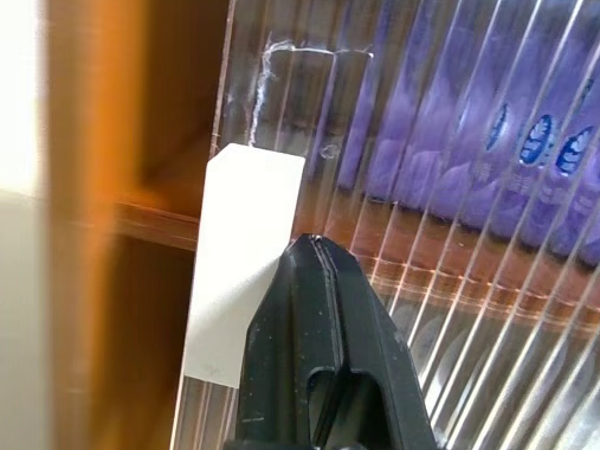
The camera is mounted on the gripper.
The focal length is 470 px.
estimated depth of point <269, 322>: 3.0 inches
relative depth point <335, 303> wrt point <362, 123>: -1.1 inches
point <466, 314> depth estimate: 4.8 inches
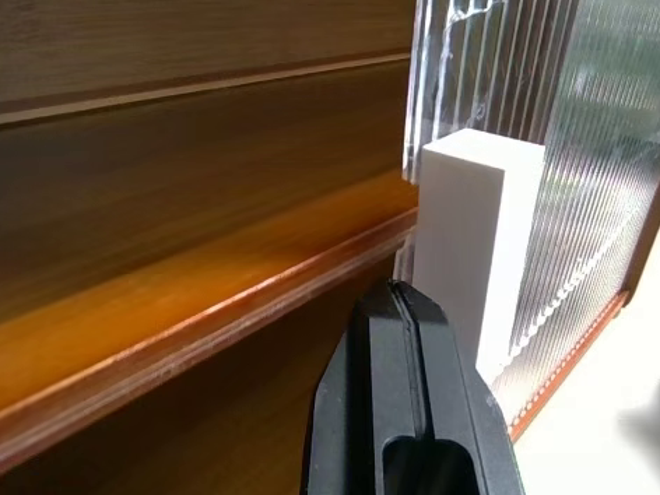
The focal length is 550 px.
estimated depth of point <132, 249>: 5.6 inches
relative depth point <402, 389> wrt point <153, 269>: -2.4 inches
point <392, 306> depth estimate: 3.7 inches
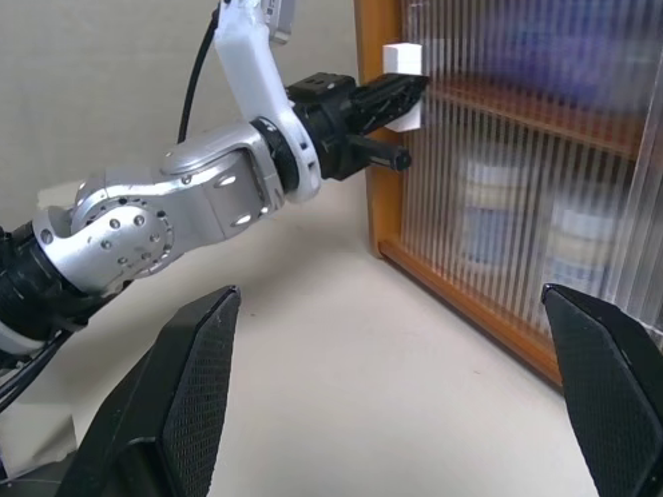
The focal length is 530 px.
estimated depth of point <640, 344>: 3.1 inches
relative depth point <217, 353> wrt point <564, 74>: -5.3 inches
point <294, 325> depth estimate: 14.2 inches
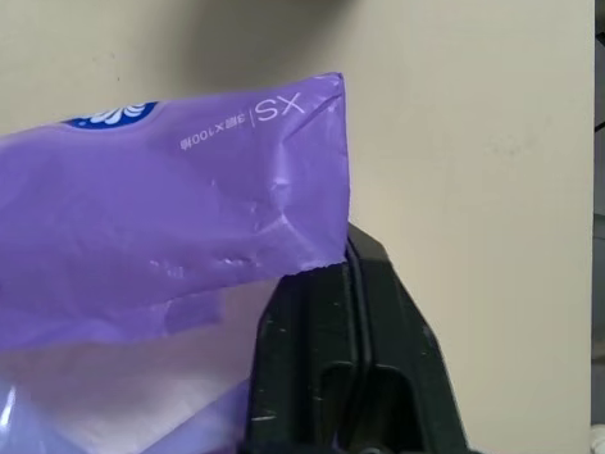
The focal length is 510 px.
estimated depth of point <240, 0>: 7.2 inches
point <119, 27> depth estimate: 7.0 inches
